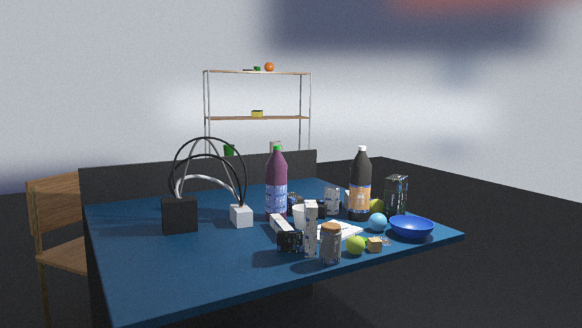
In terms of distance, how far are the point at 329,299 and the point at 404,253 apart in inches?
51.36

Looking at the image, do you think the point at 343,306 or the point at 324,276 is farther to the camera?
the point at 343,306

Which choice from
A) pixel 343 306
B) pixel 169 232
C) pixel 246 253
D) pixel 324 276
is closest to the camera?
pixel 324 276

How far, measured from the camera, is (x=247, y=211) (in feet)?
5.044

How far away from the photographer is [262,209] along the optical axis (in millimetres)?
1781

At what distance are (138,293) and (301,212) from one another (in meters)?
0.657

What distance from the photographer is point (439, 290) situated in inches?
105.28

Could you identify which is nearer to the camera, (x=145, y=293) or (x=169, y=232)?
(x=145, y=293)

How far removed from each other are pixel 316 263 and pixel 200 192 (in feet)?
3.198

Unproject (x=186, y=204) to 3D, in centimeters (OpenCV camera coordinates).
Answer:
(-38.8, 14.8, 146.0)

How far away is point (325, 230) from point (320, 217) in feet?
1.445

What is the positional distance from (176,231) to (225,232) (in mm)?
181

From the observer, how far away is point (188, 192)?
202.1 cm

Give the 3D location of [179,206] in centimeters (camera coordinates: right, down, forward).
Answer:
(-41.0, 15.7, 145.2)

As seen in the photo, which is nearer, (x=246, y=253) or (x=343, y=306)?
(x=246, y=253)

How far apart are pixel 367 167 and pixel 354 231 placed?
26.8 cm

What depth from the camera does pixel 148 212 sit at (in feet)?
5.603

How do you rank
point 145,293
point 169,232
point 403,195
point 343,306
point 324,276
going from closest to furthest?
point 145,293 → point 324,276 → point 169,232 → point 403,195 → point 343,306

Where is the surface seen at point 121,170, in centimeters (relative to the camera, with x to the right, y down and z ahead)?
(-79.2, 3.2, 184.1)

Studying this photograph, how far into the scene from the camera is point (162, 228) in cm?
147.7

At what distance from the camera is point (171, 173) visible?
146.9 cm

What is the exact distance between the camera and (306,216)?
49.78 inches

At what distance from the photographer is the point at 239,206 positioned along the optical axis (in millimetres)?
1578
